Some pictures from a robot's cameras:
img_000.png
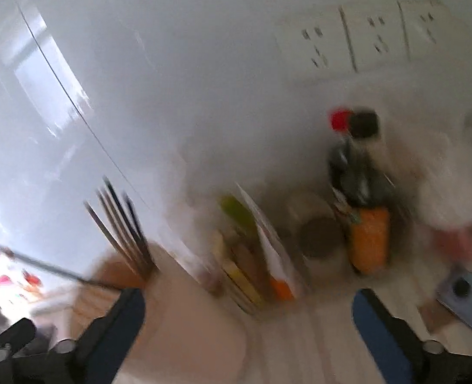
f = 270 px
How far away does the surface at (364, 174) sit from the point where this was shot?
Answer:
The surface at (364, 174) sits about 25.4 cm away.
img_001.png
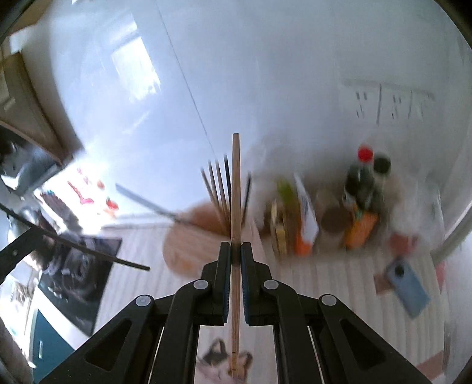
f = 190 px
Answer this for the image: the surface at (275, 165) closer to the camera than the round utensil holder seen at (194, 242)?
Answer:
No.
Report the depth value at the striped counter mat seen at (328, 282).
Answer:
That's 33.2 cm.
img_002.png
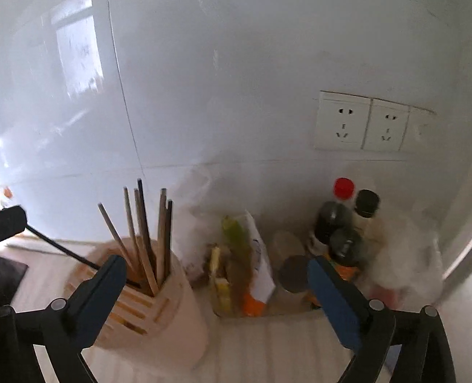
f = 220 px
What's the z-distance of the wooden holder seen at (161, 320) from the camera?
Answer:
It's about 15.4 cm away.
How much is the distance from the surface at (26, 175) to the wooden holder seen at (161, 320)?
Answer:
I'd say 38.4 cm.
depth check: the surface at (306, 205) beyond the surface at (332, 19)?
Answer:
Yes.
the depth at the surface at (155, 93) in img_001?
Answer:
Maybe 29.3 cm.
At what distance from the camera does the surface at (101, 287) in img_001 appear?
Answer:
Around 44.9 cm.
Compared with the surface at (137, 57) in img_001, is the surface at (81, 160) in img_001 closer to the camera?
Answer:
No.
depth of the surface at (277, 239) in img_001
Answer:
The depth is 35.3 cm.
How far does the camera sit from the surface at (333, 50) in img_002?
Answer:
Looks like 21.1 cm.
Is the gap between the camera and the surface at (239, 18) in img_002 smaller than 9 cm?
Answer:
No.
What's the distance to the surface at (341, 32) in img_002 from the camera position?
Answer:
Approximately 19.6 cm.
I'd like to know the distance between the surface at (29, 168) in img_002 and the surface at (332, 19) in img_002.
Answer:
I'd say 52.6 cm.
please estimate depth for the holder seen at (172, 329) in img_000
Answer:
Depth: 21.5 cm.
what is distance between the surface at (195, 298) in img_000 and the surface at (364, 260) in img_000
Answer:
Looks like 21.8 cm.
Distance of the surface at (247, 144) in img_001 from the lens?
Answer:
36.5 cm from the camera.
